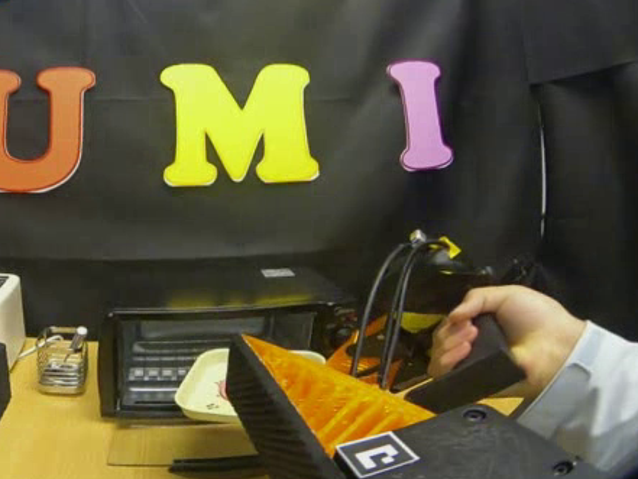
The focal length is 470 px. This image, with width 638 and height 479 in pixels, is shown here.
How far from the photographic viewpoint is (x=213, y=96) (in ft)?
2.875

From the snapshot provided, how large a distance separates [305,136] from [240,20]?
32.4 cm

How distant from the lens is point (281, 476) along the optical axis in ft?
0.345

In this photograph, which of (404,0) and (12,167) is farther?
(404,0)

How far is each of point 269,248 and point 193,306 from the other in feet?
1.362

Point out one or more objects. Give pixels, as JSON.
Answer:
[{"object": "electric oven", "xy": [211, 336]}]

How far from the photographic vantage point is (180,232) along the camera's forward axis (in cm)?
86.6

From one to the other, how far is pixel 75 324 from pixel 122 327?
0.403m

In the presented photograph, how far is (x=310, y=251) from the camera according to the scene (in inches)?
37.86

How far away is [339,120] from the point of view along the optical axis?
38.59 inches

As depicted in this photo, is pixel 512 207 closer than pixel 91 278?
No

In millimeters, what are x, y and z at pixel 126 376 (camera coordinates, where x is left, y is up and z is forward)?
(231, -215, 553)

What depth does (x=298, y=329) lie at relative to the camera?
60.3 centimetres

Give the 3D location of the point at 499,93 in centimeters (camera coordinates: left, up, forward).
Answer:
(-49.7, 36.9, 108.2)

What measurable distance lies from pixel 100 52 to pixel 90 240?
17.50 inches

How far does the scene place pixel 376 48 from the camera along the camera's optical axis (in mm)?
1005

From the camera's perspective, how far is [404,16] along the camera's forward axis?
1027 mm

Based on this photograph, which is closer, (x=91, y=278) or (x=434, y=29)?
(x=91, y=278)
